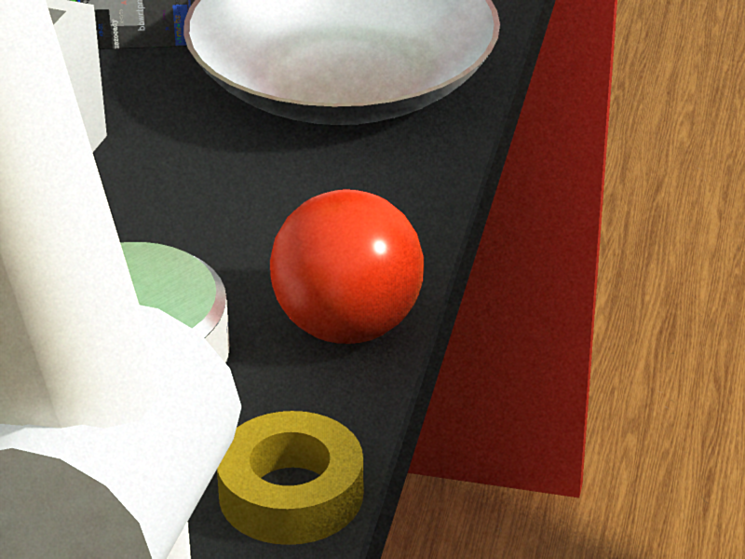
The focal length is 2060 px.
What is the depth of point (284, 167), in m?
1.018
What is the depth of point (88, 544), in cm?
60.0
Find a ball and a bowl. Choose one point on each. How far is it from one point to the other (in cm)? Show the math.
Ball: pixel (346, 266), depth ≈ 86.1 cm
Bowl: pixel (341, 53), depth ≈ 109.8 cm
Difference in the image plane ≈ 11.5 cm
Depth difference = 109.8 − 86.1 = 23.7 cm
Distance = √(difference in the image plane² + depth difference²) = √(11.5² + 23.7²) = 26.3 cm
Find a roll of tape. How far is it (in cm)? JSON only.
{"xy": [291, 504], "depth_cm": 79.5}
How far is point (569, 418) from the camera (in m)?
1.739
